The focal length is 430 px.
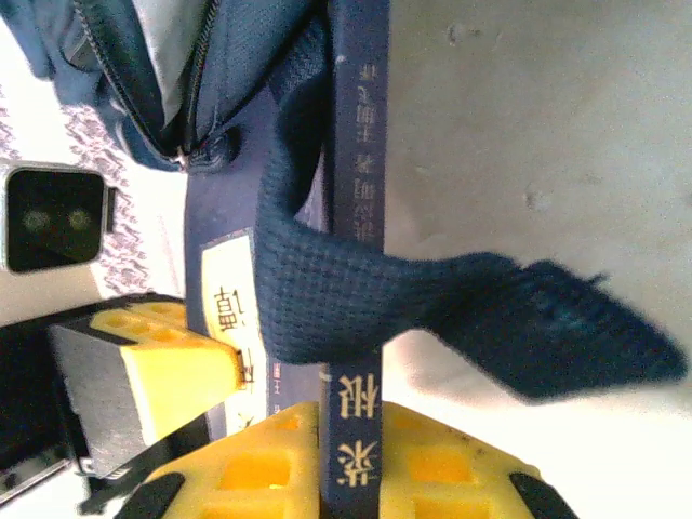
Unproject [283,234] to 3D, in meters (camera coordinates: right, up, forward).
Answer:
(-0.009, 0.004, 0.063)

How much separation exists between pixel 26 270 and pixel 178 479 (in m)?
0.150

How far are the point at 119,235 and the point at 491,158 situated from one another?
0.685m

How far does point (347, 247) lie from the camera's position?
0.060 m

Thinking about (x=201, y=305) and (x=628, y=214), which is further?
(x=201, y=305)

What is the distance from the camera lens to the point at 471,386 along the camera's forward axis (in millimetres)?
154

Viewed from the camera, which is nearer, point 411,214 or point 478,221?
point 478,221

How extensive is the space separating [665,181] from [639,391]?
0.051 metres

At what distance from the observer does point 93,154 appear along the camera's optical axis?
2.167ft

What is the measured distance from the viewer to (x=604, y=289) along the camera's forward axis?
0.105 meters

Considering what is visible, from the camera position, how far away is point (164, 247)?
2.327 ft

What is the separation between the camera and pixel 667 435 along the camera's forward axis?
10.0 centimetres

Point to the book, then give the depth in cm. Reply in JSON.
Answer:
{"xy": [357, 130], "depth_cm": 6.6}

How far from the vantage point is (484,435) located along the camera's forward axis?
0.153 m

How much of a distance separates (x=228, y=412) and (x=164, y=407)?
0.028m

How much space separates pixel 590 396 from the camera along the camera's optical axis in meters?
0.114

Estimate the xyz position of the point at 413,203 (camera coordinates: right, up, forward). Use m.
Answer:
(0.025, 0.023, 0.159)

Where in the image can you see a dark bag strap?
(433, 304)

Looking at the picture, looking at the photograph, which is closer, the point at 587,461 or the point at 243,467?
the point at 243,467
